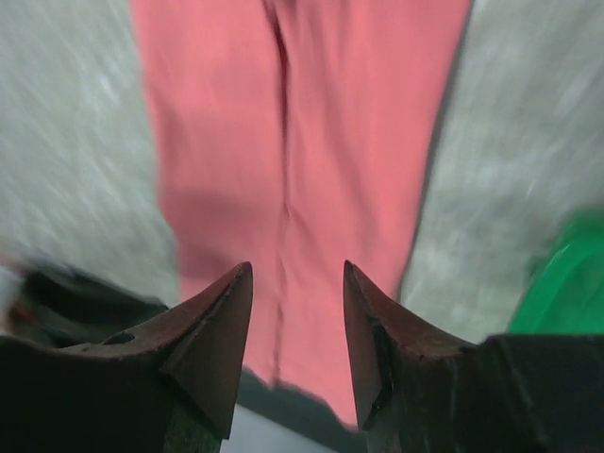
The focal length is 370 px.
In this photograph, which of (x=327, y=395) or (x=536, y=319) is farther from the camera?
(x=327, y=395)

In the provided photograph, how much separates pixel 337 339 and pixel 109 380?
326 millimetres

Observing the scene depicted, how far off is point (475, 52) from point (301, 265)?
0.695 feet

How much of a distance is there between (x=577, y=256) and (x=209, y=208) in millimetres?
291

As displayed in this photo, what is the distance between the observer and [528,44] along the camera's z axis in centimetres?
19.8

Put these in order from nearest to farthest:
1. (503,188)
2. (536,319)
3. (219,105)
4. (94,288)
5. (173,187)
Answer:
(536,319), (503,188), (219,105), (173,187), (94,288)

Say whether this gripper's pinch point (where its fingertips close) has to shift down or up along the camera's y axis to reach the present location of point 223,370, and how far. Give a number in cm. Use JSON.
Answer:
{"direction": "down", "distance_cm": 2.2}

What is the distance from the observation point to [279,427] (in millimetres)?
465

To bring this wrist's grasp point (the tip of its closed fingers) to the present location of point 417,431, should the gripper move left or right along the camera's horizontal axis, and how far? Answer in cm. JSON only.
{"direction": "right", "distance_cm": 2.2}

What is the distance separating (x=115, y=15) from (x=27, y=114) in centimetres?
20.6

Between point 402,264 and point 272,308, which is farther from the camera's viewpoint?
point 272,308

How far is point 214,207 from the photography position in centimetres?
35.3

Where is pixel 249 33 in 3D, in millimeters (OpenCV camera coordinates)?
(-43, -137, 264)

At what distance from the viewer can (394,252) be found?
0.29m

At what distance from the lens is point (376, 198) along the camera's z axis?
27.5 cm

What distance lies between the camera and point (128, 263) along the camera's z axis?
0.46m

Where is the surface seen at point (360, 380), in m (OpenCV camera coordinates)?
(0.013, 0.041, 0.098)

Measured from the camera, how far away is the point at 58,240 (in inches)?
20.45

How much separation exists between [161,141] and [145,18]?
0.335 ft

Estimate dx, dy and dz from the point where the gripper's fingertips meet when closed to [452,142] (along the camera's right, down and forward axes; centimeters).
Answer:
(9.6, -7.1, 8.7)

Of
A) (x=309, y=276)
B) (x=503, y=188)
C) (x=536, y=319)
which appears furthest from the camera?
(x=309, y=276)

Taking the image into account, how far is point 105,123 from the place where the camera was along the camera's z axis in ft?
1.22

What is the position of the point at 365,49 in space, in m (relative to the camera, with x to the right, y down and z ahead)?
(0.036, -0.112, 0.235)

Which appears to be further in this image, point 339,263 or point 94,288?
point 94,288

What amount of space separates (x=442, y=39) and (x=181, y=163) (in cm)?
24.5

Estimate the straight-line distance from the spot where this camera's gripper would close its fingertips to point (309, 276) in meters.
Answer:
0.19

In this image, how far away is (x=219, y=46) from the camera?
27.9cm
